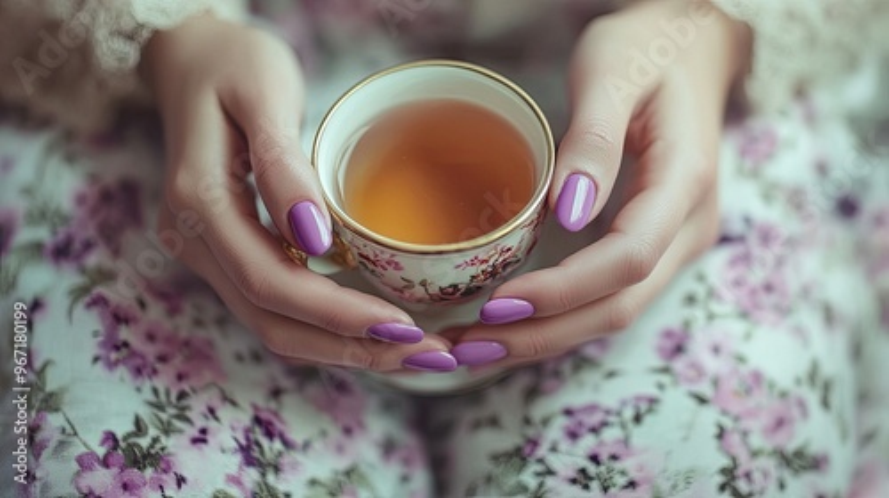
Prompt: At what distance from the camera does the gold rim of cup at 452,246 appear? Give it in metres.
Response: Roughly 0.546 m.

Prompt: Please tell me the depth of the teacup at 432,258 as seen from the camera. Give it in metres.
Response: It's roughly 0.550 m from the lens.

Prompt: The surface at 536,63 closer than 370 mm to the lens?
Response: No

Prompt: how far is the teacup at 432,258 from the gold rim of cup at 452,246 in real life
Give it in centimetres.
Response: About 0.9 cm, straight-line.

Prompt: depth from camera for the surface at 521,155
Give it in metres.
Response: It's 0.591 m away.

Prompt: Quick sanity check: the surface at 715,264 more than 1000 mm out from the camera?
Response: No

